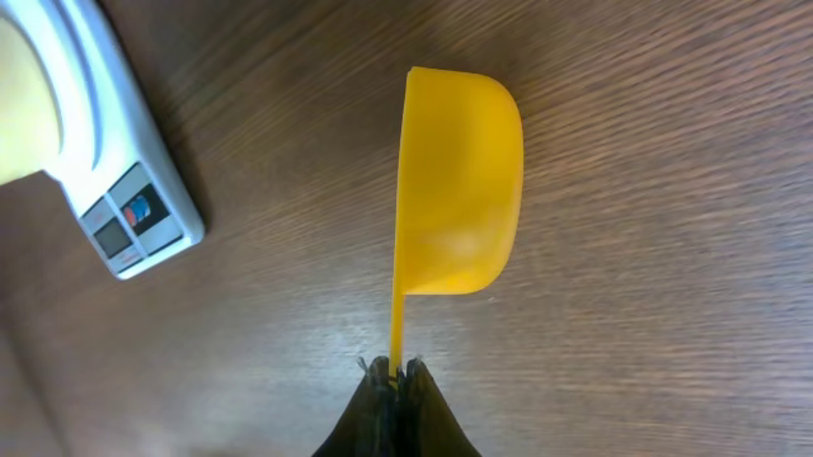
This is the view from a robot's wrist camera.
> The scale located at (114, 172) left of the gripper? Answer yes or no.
Yes
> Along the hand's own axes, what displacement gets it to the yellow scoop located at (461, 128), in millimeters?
right by 16, up by 49 and forward by 41
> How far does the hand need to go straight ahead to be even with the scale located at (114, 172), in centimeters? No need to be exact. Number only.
20
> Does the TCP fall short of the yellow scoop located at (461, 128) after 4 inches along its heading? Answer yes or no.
No
